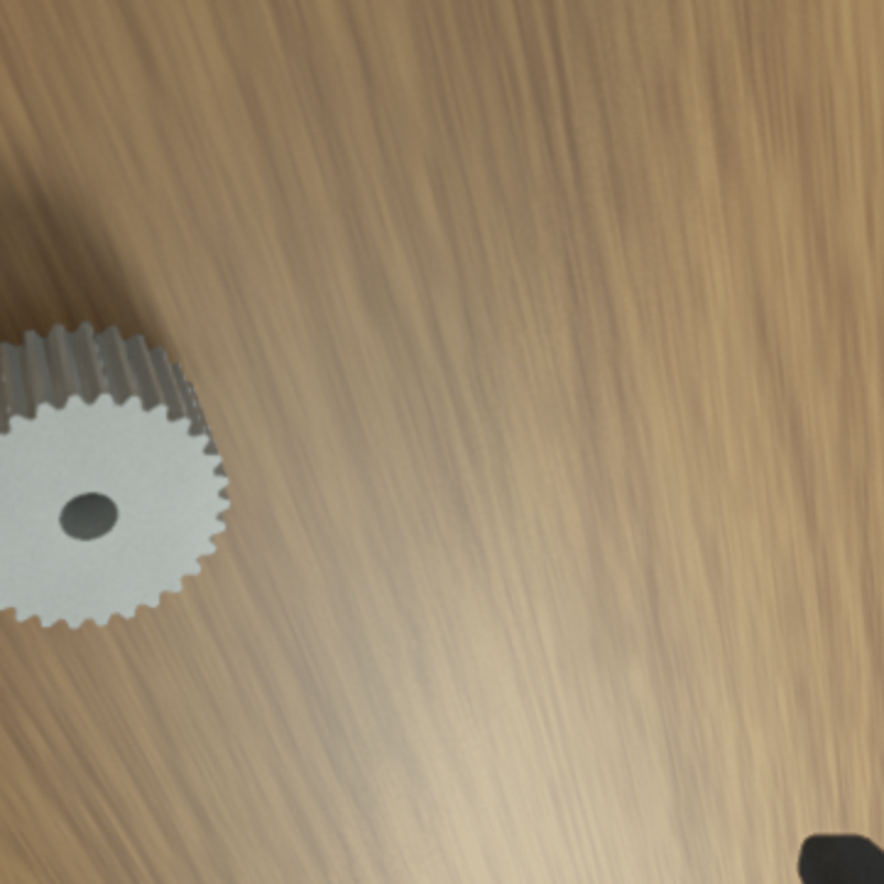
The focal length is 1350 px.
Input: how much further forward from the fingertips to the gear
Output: Around 0.050 meters.
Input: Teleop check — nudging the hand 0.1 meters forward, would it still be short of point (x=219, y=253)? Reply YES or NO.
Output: NO.
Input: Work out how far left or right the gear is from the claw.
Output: Left 0.023 meters.
